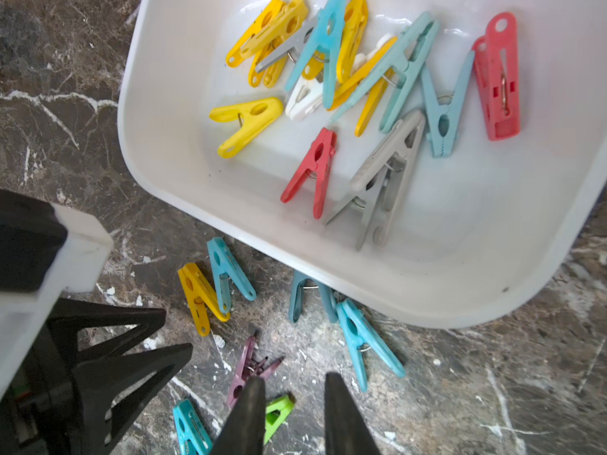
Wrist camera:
> What's farther from the viewpoint: the spot at pixel (256, 147) or the spot at pixel (168, 226)? Answer in JSON.
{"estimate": "spot at pixel (168, 226)"}
> What's farther from the viewpoint: the spot at pixel (309, 231) or the spot at pixel (600, 87)? Answer in JSON.
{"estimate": "spot at pixel (309, 231)"}
> What's the distance from my viewpoint to the spot at pixel (261, 52) in inches? Answer in JSON.
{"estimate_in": 7.7}
> In the actual world, the spot at pixel (369, 97) is how far from the spot at pixel (256, 147) in inches? Answer in JSON.
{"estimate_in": 3.5}
> Is the camera more than 3 inches away from the spot at pixel (369, 97)? Answer in JSON.
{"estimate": true}
> What is the direct line distance between the spot at pixel (603, 389) and the spot at pixel (600, 87) in inches? Answer in JSON.
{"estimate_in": 5.7}
> Tell me the distance between the camera and the spot at pixel (603, 389). Give it in inches. Answer in JSON.
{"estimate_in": 6.1}
